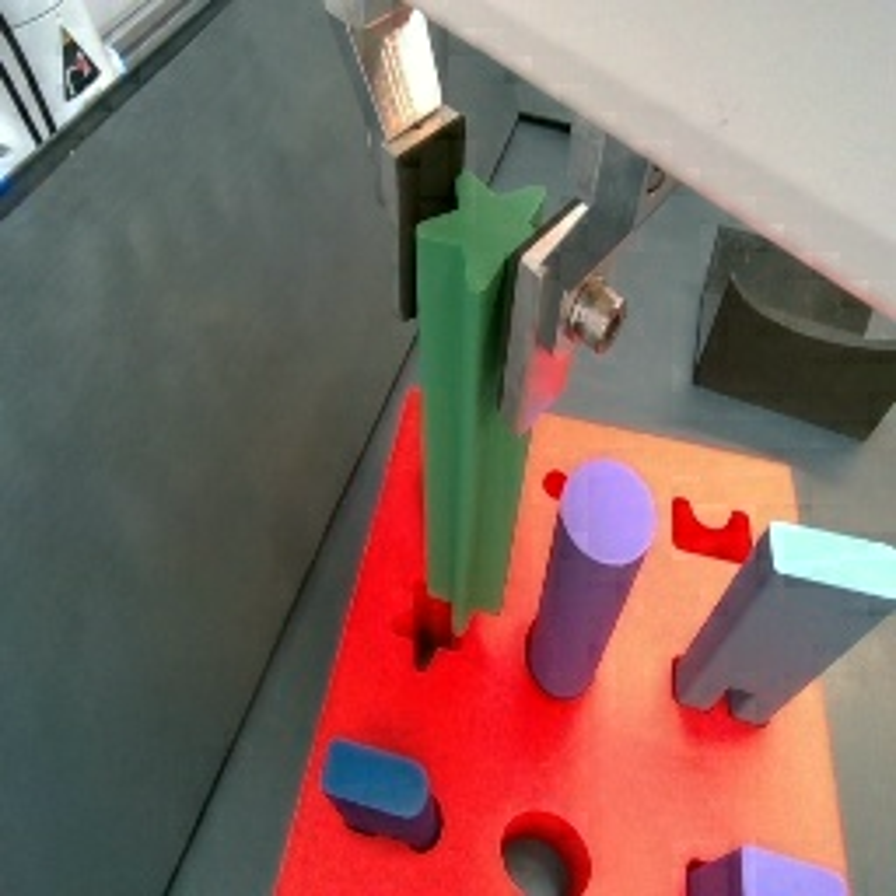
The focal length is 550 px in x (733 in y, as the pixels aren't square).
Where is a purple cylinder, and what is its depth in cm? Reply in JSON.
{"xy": [603, 526], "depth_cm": 18.6}
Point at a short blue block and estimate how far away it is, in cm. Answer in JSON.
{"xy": [376, 792], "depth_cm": 19.8}
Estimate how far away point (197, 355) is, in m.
0.312
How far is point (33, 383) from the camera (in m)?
0.257
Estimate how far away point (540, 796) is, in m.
0.241
